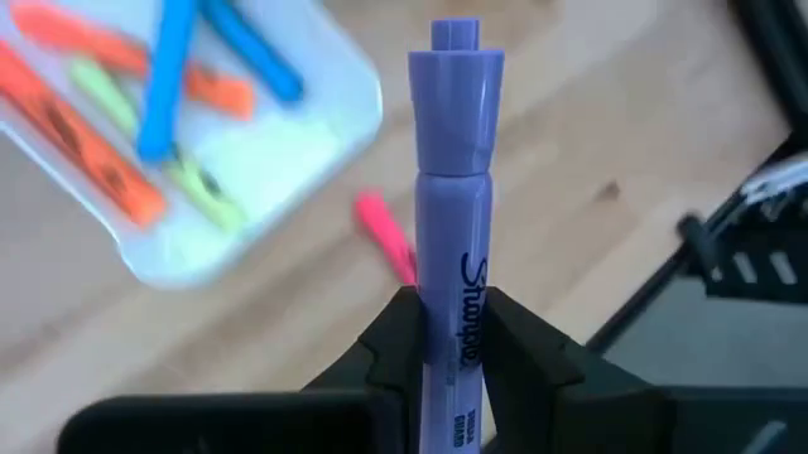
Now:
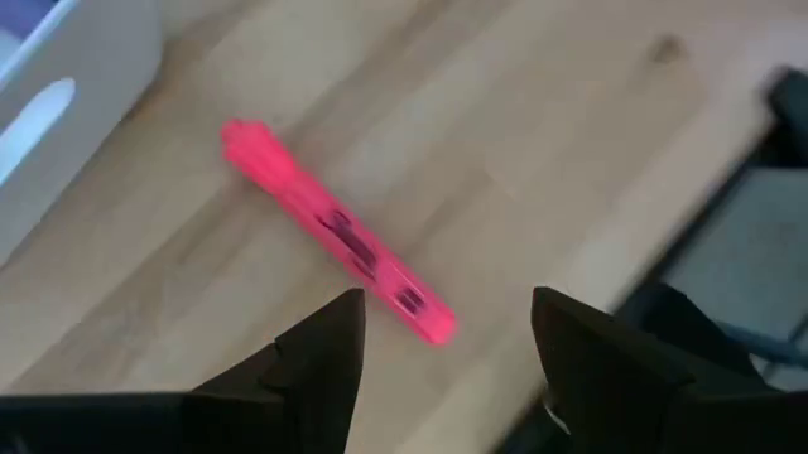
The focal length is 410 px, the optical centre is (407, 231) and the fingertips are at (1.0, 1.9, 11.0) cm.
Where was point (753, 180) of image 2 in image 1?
[674, 284]
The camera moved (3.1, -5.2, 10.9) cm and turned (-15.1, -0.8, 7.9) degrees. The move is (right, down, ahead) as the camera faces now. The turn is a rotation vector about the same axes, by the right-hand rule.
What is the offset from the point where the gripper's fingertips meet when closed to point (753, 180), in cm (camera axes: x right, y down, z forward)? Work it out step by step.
In image 1: (674, 284)
Lens distortion: small
With the camera's turn undone = (674, 284) rotated by (15.1, 0.8, -7.9) degrees = (683, 137)
Shift in x = 683 − 753 = -70 px
Pixels from centre = 683 − 407 = 276 px
Depth = (focal length × move right − pixels from centre × move ahead) ÷ shift = (410 × 3.1 − 276 × 10.9) ÷ (-70) = (1271 − 3008.4) ÷ (-70) = -1737.4 ÷ (-70) = 24.8 cm
Right of the camera ≈ 21.2 cm
Down from the camera ≈ -3.1 cm
Offset = (right, down, depth) − fingertips = (21.2, -3.1, 24.8) − (1.0, 1.9, 11.0) = (20.2, -5.0, 13.8) cm
Would the fingertips close on that exact spot? no
